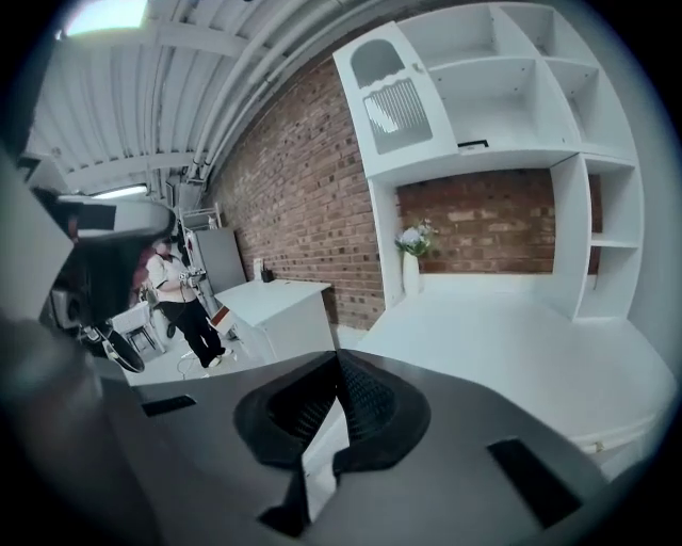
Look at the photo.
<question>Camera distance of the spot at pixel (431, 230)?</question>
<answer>60.4 cm</answer>
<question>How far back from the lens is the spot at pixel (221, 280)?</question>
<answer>176.8 cm</answer>
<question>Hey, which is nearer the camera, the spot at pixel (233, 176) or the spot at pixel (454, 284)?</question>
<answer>the spot at pixel (454, 284)</answer>
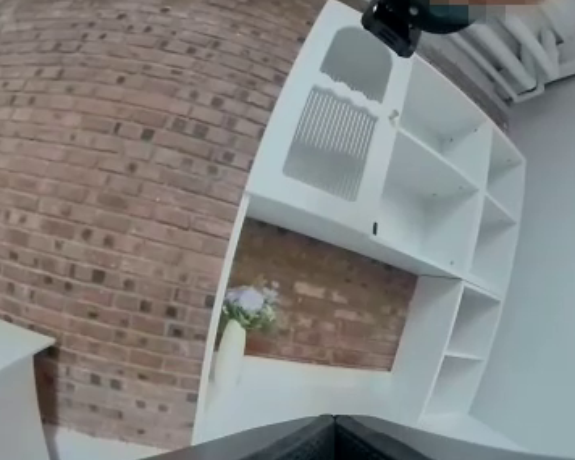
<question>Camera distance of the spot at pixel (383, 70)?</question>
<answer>62.2 cm</answer>
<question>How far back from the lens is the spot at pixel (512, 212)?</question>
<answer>78.0 cm</answer>
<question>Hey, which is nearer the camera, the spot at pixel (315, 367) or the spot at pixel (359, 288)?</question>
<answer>the spot at pixel (315, 367)</answer>
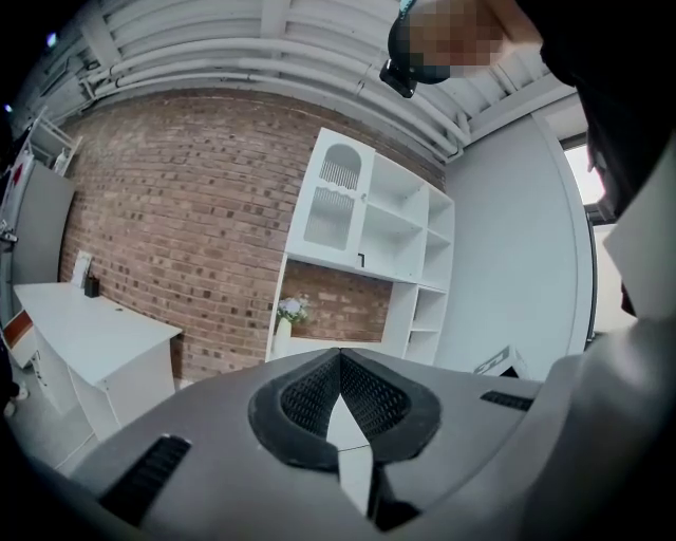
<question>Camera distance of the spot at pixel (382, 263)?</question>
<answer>101.4 cm</answer>
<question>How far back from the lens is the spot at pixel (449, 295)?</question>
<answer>119.7 cm</answer>
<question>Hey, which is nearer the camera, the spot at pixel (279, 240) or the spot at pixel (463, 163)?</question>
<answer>the spot at pixel (279, 240)</answer>
